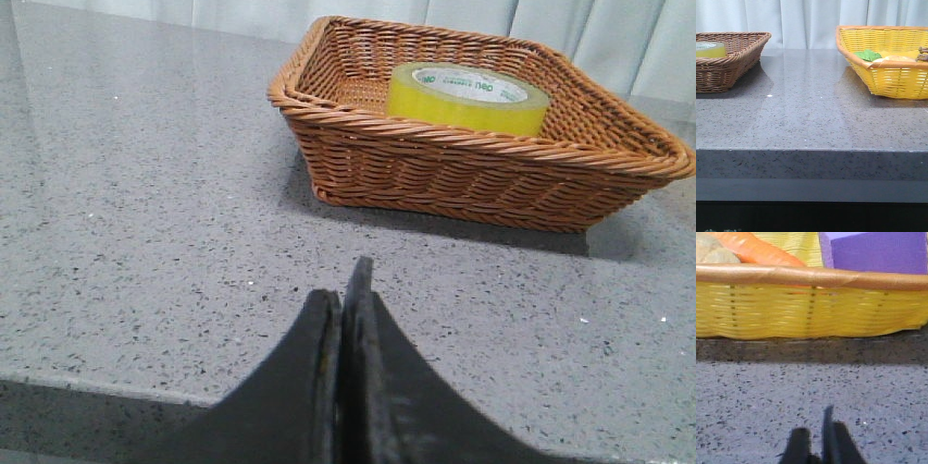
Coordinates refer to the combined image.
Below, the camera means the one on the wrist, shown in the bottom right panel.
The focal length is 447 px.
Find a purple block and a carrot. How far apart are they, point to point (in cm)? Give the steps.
Purple block: pixel (873, 238), depth ~ 27.5 cm
Carrot: pixel (752, 243), depth ~ 35.7 cm
Difference in the image plane ~ 8.7 cm
Depth difference = 35.7 - 27.5 = 8.2 cm
Distance = sqrt(difference in the image plane**2 + depth difference**2) = sqrt(8.7**2 + 8.2**2) = 12.0 cm
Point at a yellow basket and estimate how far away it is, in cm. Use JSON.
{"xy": [761, 304], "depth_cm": 26.3}
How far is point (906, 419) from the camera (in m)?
0.23
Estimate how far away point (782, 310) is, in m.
0.27
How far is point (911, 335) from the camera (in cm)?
30.8
